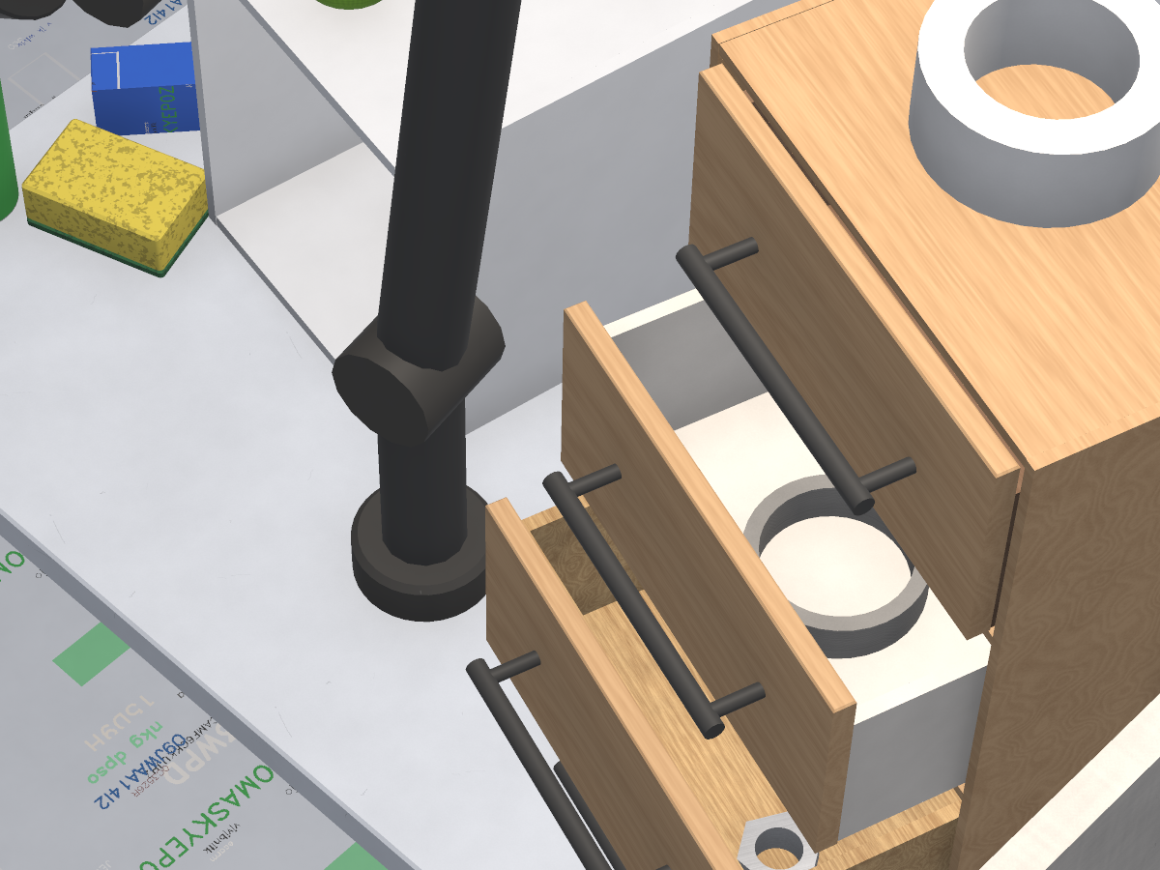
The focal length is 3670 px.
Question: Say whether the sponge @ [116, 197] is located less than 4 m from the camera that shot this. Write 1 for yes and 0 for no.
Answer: 1

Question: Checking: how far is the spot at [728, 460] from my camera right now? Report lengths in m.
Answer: 1.84 m

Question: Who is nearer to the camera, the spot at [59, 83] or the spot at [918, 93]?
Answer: the spot at [918, 93]

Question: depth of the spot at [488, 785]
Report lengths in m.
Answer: 2.04 m

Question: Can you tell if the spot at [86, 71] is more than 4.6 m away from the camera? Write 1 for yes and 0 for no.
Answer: 0

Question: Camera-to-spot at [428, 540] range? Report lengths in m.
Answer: 2.07 m

